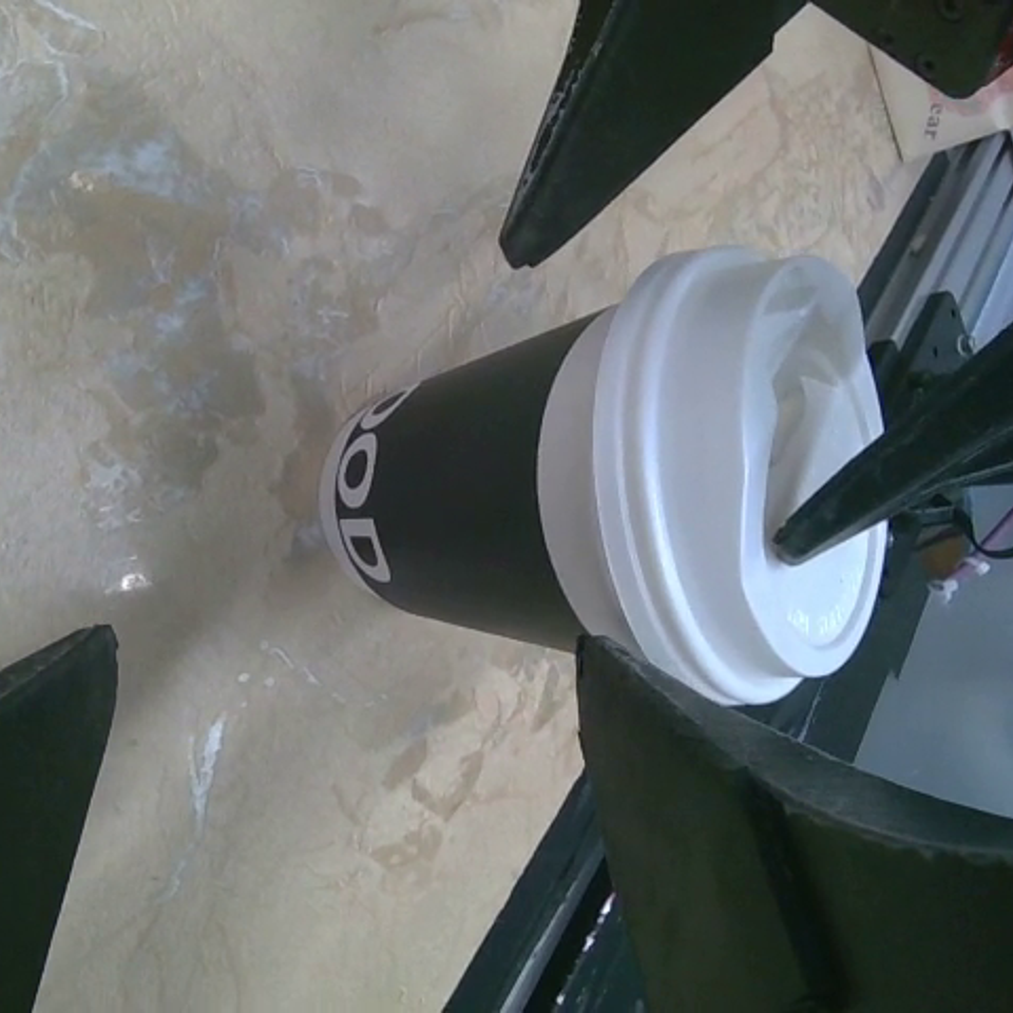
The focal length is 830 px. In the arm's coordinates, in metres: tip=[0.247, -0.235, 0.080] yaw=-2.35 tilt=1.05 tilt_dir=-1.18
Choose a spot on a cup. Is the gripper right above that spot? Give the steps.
Cup: pixel (471, 507)
Going straight down, the gripper lands at: (190, 628)
Error right in the picture ≈ 0.031 m
Error up in the picture ≈ 0.027 m
Picture right, in the arm's axes = (cos(yaw), sin(yaw)) = (cos(-2.35), sin(-2.35)) = (-0.703, -0.711)
Picture up, in the arm's axes = (-sin(yaw), cos(yaw)) = (0.711, -0.703)
Move = error right × picture right + error up × picture up = 0.031 × (-0.703, -0.711) + 0.027 × (0.711, -0.703) = (-0.003, -0.041) m
New position = tip + move = (0.247, -0.235) + (-0.003, -0.041) = (0.244, -0.276) m
Length of the move = √((-0.003)² + (-0.041)²) = 0.041 m
Lined up (within 0.02 m)? 0.041 ≥ 0.02, so no
